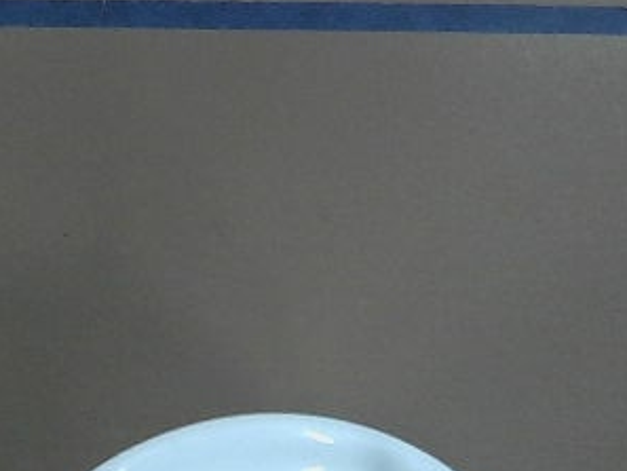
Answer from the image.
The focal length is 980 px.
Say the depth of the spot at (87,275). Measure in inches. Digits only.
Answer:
11.8
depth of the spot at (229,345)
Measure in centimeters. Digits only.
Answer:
29.6
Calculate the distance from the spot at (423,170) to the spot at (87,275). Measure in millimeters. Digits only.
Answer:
110
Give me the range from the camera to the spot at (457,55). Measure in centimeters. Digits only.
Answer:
32.5
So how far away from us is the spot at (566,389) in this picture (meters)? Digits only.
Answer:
0.298
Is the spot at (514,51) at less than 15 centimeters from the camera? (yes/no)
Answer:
no
